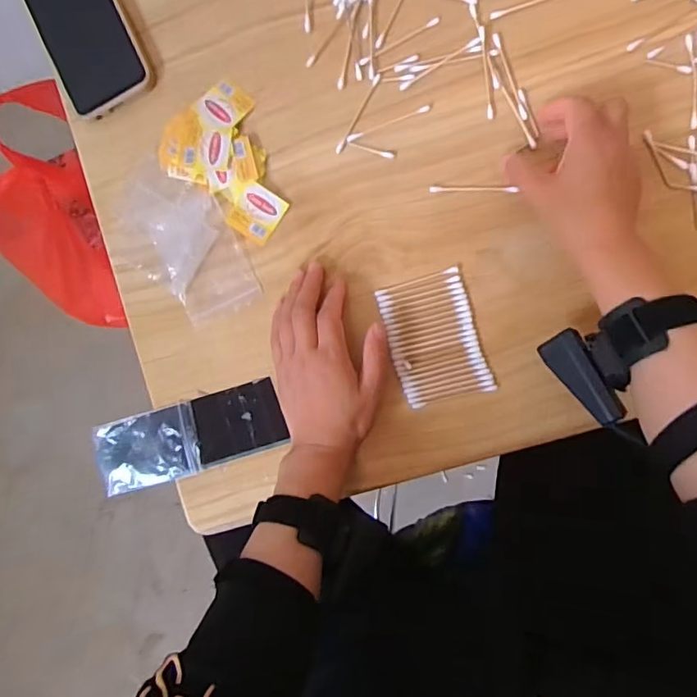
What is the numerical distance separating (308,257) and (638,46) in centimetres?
30.8

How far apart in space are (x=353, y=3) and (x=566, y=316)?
0.310 metres

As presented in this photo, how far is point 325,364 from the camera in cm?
39.6

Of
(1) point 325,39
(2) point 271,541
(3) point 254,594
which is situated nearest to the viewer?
(2) point 271,541

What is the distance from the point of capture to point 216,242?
1.464ft

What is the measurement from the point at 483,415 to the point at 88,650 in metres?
1.310

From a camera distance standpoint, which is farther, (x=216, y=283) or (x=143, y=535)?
(x=143, y=535)

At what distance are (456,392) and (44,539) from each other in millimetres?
1117

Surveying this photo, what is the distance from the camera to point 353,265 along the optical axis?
43.5 centimetres

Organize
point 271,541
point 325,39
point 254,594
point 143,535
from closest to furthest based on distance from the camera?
point 271,541
point 254,594
point 325,39
point 143,535

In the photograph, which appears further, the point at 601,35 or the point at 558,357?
the point at 601,35

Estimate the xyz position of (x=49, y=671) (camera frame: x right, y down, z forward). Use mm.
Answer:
(-721, 779, 1244)

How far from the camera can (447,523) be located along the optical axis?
1.702 feet

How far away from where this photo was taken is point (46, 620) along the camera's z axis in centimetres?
119.7

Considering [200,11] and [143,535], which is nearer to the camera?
[200,11]

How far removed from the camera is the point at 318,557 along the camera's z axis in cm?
36.6

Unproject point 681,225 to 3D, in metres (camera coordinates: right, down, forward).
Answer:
(0.261, -0.097, 0.404)

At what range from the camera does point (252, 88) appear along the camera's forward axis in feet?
1.459

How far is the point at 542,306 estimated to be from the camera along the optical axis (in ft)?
1.354

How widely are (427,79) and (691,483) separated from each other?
0.353 m

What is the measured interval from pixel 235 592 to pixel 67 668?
122.7 cm

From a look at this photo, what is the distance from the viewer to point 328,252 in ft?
1.436

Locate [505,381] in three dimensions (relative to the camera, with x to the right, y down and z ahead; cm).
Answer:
(12.8, 2.7, 42.0)
